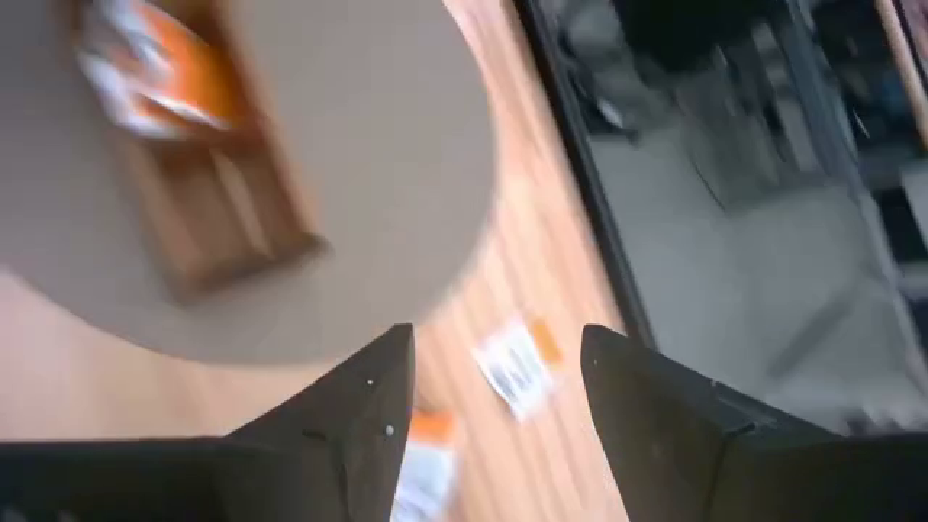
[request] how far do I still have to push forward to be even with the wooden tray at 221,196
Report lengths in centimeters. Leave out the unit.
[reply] 18.7
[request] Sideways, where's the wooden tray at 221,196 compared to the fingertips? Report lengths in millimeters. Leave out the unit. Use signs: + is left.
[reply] 157
